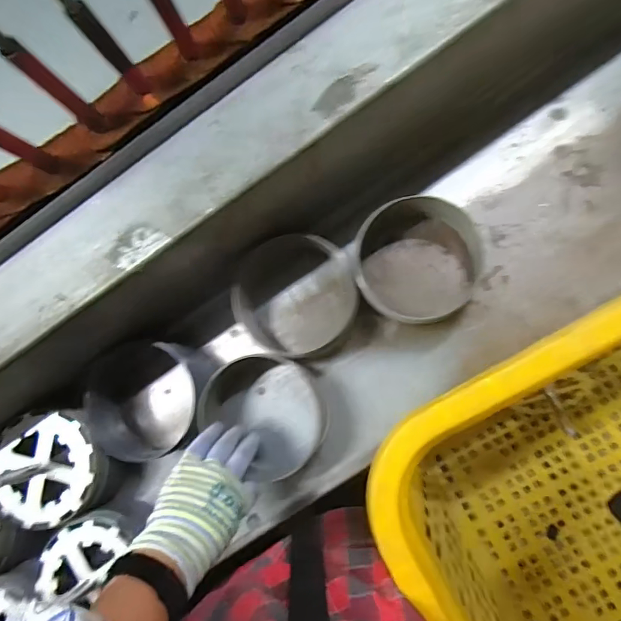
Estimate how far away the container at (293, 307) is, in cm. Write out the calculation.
Opposite edges: (230, 296), (360, 296)
True span ~ 15.3 cm
Span in pixels = 360 - 230 = 130 px
Focal length ~ 450 px
Distance from the camera = focal length * true span / span in pixels = 450 * 15.3 / 130 = 53.0 cm
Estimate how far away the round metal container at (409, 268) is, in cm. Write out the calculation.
Opposite edges: (352, 260), (483, 260)
True span ~ 14.7 cm
Span in pixels = 483 - 352 = 131 px
Distance from the camera = focal length * true span / span in pixels = 450 * 14.7 / 131 = 50.5 cm
